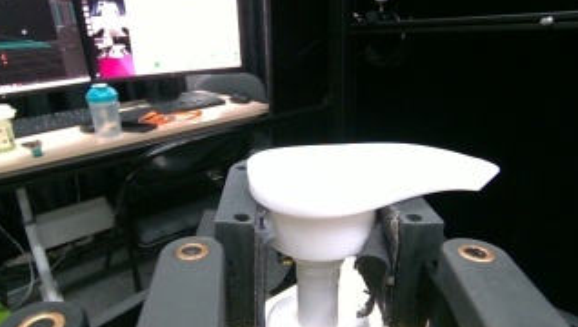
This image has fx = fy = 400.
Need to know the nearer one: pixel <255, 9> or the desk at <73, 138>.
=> The desk at <73, 138>.
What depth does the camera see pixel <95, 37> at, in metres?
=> 1.45 meters.
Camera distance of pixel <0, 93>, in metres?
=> 1.29 meters.
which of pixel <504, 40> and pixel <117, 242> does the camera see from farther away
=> Pixel <117, 242>.
